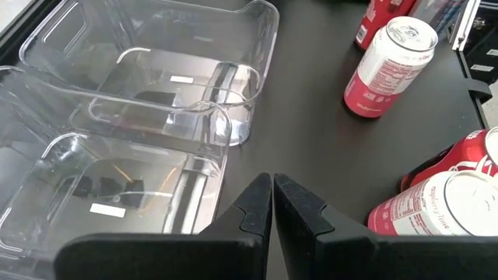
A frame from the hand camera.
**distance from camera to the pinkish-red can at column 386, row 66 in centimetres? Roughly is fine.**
Approx. 28 cm.

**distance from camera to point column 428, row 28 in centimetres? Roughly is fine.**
Approx. 28 cm.

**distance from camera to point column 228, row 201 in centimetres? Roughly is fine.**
Approx. 29 cm.

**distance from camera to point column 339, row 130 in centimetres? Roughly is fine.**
Approx. 35 cm.

